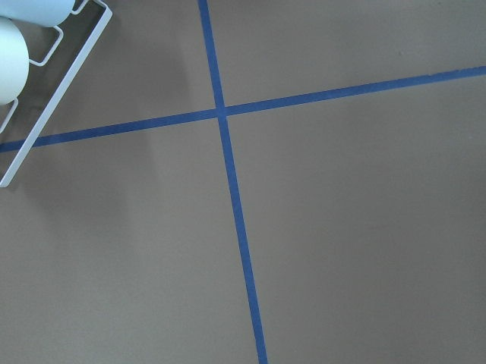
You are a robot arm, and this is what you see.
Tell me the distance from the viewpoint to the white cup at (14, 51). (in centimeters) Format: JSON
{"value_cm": 28.1}
